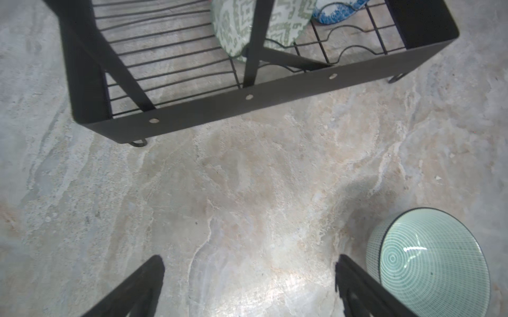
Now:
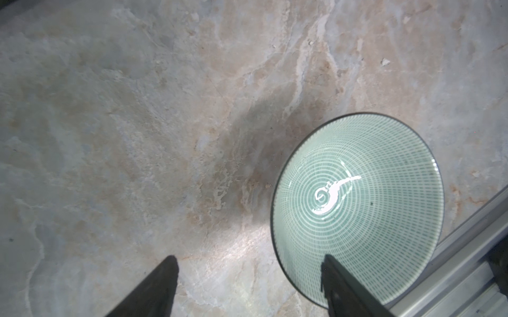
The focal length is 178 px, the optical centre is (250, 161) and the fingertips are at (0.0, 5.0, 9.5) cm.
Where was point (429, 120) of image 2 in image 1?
[472, 226]
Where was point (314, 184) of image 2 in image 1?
[388, 246]
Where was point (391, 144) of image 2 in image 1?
[450, 232]
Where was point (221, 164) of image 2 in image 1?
[325, 214]
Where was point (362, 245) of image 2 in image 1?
[426, 303]
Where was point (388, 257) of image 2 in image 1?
[448, 315]
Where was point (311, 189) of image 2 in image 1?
[386, 250]
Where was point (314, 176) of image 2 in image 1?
[389, 240]
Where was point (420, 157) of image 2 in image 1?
[471, 247]
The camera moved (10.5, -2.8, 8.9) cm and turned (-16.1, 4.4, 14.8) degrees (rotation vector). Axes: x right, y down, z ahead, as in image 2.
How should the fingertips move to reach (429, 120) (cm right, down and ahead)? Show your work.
In image 1: (472, 226)
Lens distortion: small, but non-square pixels can throw off triangulation
Depth by eye ≈ 17.3 cm
Right of the camera ≈ 17.5 cm
Down from the camera ≈ -3.7 cm
Offset = (right, down, depth) - fingertips = (17.5, -3.7, 17.3) - (0.0, 5.0, 9.5) = (17.5, -8.7, 7.8) cm
Between the fingers? no
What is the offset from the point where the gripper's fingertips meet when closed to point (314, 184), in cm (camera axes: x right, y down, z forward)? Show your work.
In image 1: (388, 246)
Lens distortion: small
Without the rotation = (388, 246) rotated by (16.1, -4.4, -14.8) degrees = (369, 157)
Disparity in x = 369 - 314 = 55 px
Pixels from centre = 369 - 250 = 119 px
Depth = (focal length · move right - pixels from centre · move ahead) / disparity = (178 · 10.5 - 119 · 8.9) / 55 = (1869 - 1059.1) / 55 = 809.9 / 55 = 14.7 cm
Right of the camera = (x - centre x) · depth / focal length = (314 - 250) · 14.7 / 178 = 5.3 cm
Down from the camera = (y - centre y) · depth / focal length = (184 - 161) · 14.7 / 178 = 1.9 cm
Offset = (right, down, depth) - fingertips = (5.3, 1.9, 14.7) - (0.0, 5.0, 9.5) = (5.3, -3.1, 5.2) cm
Between the fingers? no
